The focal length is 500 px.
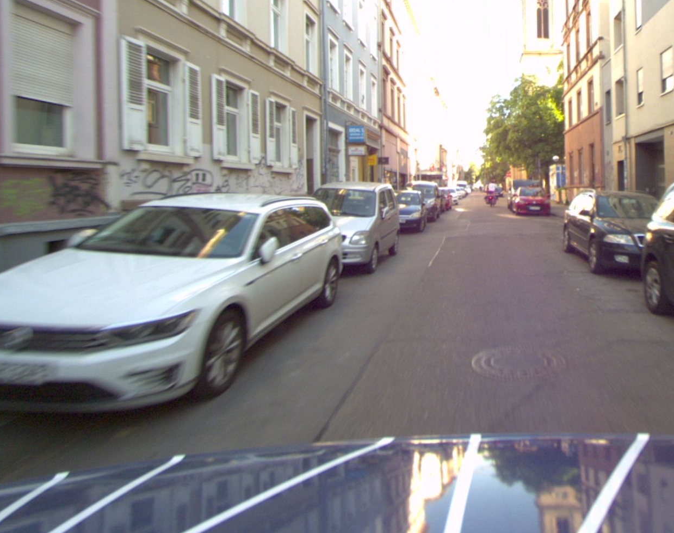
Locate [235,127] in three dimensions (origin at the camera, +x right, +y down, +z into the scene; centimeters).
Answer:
(-230, -338, 1275)

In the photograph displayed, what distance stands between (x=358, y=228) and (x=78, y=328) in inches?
226

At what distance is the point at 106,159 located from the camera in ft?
28.7

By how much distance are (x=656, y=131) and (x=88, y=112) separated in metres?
15.3

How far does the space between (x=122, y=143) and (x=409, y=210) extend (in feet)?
32.3

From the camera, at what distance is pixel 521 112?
40.6 meters

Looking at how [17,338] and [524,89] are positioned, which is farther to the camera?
[524,89]

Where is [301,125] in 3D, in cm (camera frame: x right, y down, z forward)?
(-103, -449, 1623)

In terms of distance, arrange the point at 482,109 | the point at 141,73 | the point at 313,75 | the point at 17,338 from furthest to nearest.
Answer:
the point at 482,109, the point at 313,75, the point at 141,73, the point at 17,338

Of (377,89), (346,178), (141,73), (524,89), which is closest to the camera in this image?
(141,73)

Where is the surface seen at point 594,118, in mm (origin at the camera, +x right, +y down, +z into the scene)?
(13085, -7384, 22325)

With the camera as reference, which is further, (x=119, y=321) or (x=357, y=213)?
(x=357, y=213)

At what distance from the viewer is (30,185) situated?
7561 millimetres

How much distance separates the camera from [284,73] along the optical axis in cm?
1482

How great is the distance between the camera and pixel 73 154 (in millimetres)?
8263

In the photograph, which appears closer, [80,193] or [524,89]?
[80,193]

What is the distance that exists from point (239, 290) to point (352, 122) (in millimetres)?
18410

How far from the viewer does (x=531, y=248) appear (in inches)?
475

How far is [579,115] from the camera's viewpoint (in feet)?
86.2

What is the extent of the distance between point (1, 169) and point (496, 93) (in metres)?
43.9

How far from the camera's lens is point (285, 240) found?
19.4ft

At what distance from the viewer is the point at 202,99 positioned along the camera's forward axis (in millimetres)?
11038

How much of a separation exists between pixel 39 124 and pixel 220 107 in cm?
409
